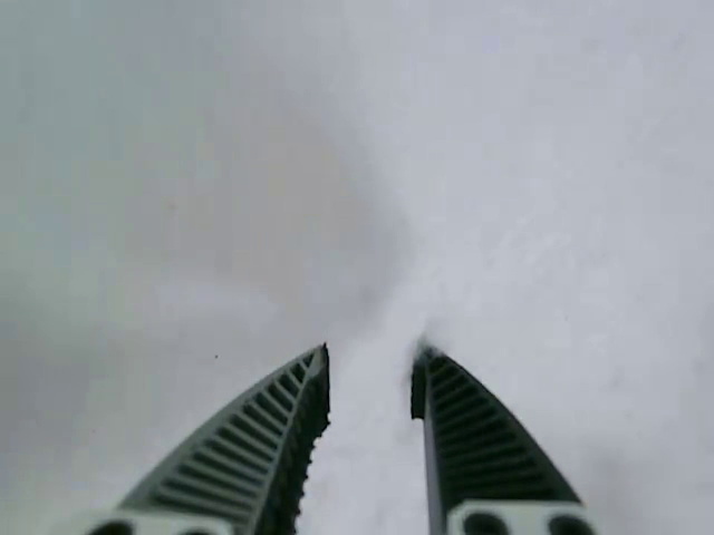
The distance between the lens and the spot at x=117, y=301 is 0.14 m.
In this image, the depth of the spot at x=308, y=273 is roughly 0.14 m.
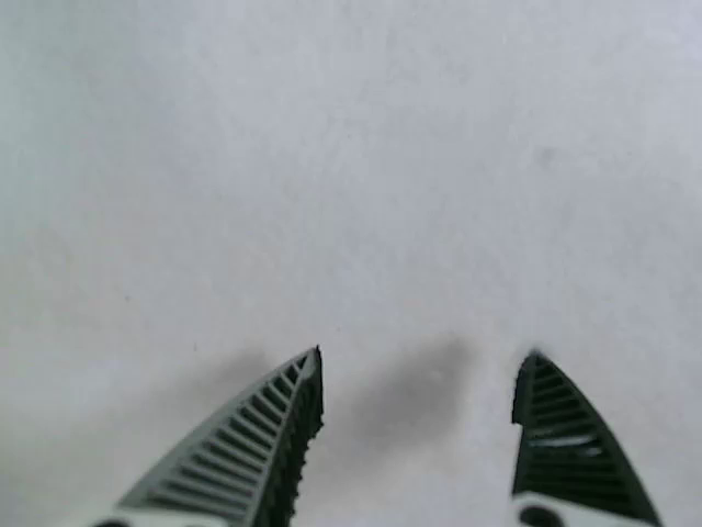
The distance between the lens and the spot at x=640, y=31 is 0.15 m.
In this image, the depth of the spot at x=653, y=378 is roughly 0.14 m.
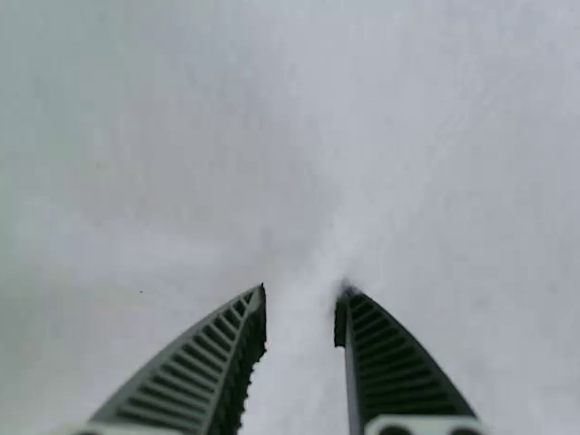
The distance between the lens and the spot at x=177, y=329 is 0.14 m.
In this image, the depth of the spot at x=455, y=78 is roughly 0.15 m.
